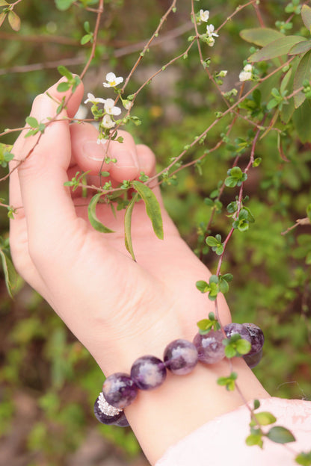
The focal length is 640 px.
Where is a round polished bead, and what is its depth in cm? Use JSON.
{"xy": [210, 346], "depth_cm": 25.2}
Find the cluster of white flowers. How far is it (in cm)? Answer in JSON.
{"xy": [108, 105], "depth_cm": 25.2}
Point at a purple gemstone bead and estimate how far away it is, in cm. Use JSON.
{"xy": [148, 373], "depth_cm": 25.1}
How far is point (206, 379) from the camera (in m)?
0.260
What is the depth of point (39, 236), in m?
0.264
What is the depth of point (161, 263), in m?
0.302
